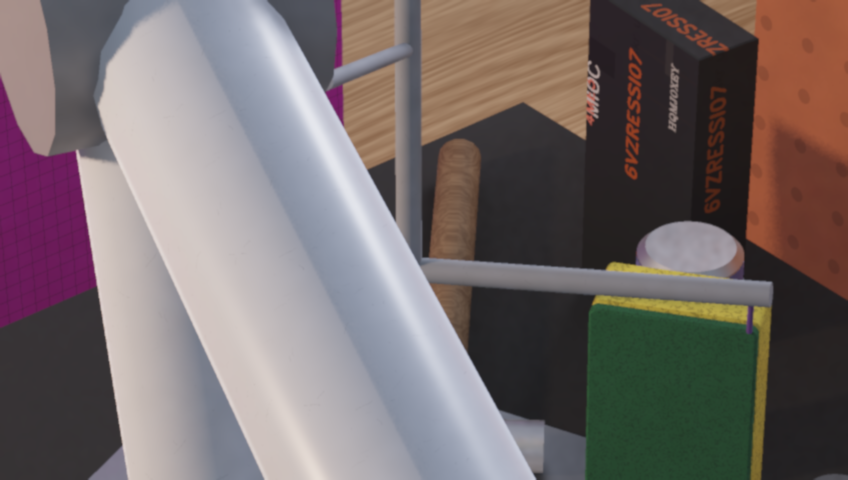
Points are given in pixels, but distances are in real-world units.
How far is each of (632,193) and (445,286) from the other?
0.378 ft

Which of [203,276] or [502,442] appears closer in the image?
[502,442]

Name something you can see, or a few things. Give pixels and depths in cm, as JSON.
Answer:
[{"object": "box", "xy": [665, 124], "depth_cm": 166.4}]

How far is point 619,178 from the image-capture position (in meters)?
1.718

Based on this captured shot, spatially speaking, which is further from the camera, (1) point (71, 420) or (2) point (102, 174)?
(1) point (71, 420)

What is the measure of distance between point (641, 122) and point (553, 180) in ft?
0.667

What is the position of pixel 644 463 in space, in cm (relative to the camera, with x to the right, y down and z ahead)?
(9.6, 9.7, 139.4)

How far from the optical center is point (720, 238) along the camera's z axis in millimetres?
1581

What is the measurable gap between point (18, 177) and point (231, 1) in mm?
953

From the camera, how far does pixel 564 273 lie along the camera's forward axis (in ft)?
4.421

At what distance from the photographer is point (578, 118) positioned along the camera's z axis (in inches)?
122.01

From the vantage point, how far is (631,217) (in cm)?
172.1

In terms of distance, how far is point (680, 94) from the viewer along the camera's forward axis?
1643mm

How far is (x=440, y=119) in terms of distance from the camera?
3098 mm

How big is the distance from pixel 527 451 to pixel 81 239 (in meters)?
0.507

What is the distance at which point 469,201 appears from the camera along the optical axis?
181.5 cm

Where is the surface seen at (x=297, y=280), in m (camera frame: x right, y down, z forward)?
(-0.038, 0.012, 0.951)

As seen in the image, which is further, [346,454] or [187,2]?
[187,2]
